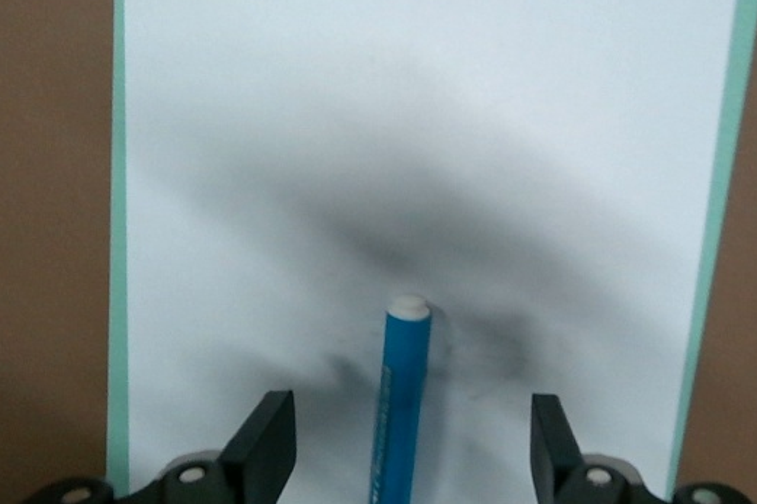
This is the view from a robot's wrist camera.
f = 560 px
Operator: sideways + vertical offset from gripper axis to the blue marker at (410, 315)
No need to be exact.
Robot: 0 cm left; 2 cm up
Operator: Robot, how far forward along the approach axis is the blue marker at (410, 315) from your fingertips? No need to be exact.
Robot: about 4 cm
